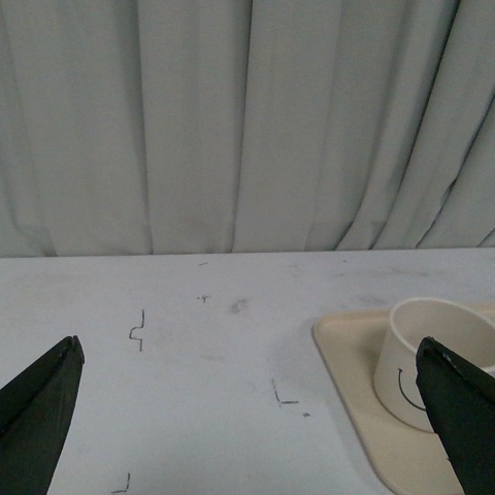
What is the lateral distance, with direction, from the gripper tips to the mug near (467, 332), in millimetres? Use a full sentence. Compared with the fingertips, the mug near (467, 332) sits off to the side by 231mm to the right.
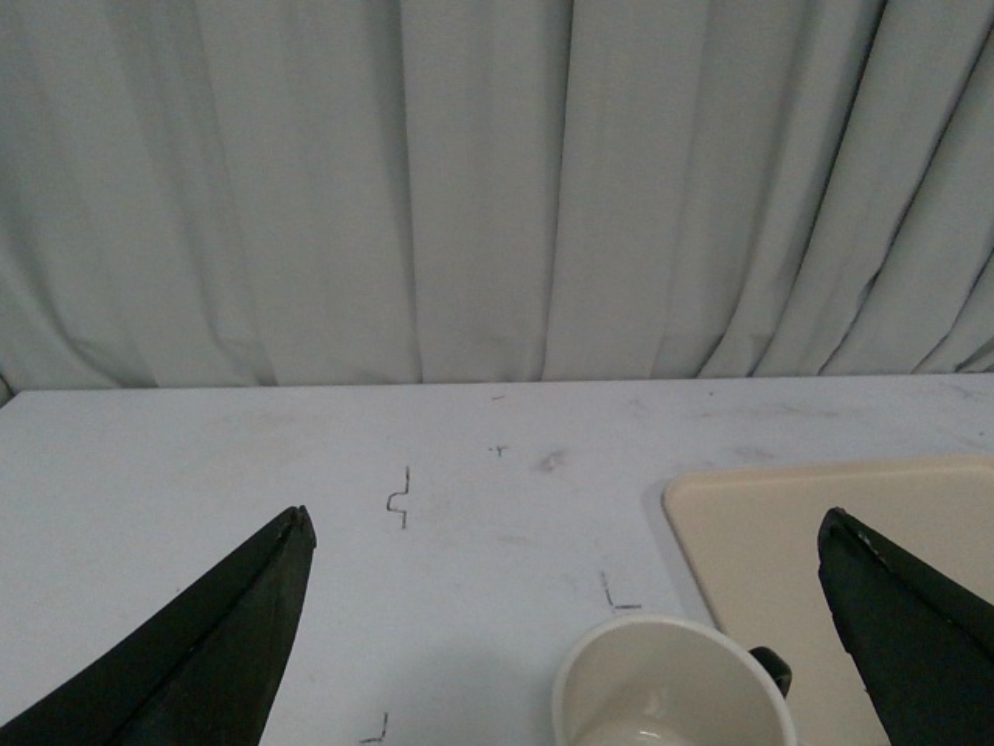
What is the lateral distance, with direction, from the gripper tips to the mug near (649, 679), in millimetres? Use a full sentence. Compared with the fingertips, the mug near (649, 679) sits off to the side by 66mm to the right.
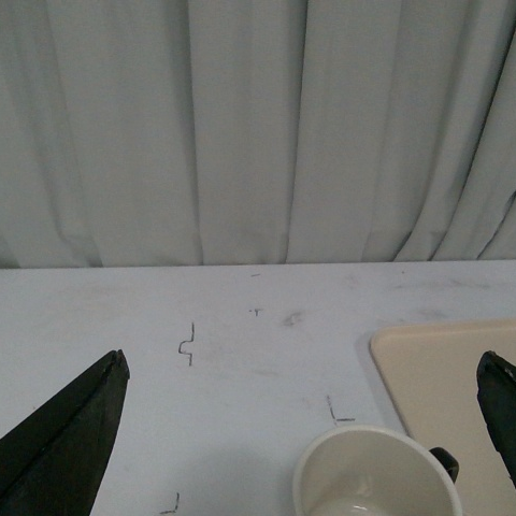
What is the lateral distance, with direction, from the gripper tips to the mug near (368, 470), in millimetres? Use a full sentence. Compared with the fingertips, the mug near (368, 470) sits off to the side by 71mm to the right.
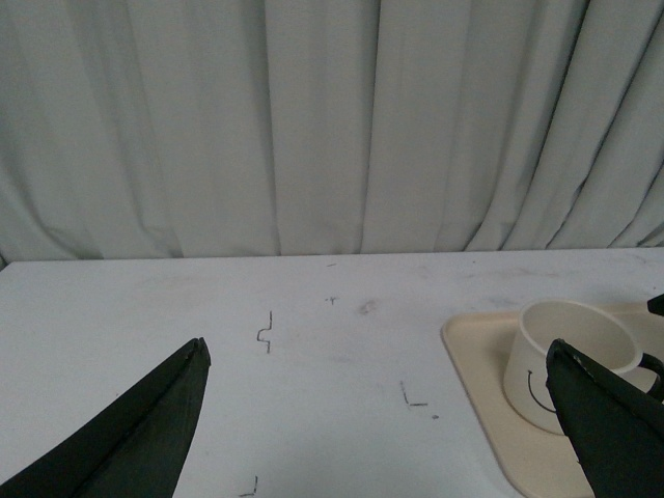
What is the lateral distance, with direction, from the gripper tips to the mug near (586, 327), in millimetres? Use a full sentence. Compared with the fingertips, the mug near (586, 327) sits off to the side by 226mm to the right.
